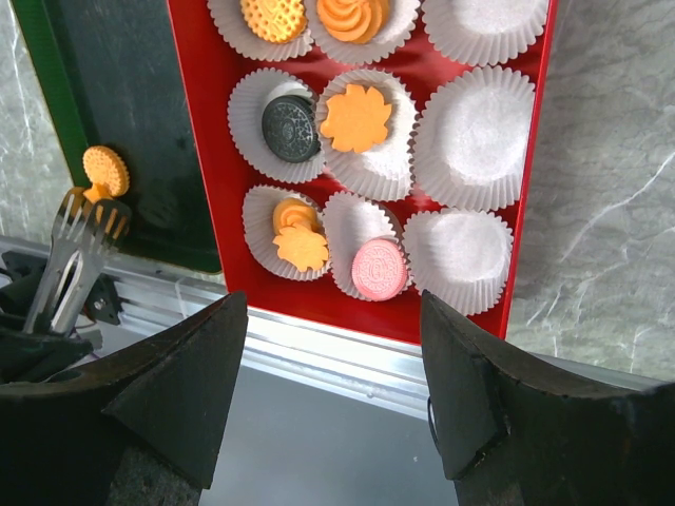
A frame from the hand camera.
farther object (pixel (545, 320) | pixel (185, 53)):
pixel (545, 320)
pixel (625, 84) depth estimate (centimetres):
21.3
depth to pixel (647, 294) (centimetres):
25.5
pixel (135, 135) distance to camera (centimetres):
36.5
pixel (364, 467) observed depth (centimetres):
44.4
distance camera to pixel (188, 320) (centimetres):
11.2
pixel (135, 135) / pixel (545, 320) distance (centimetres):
36.8
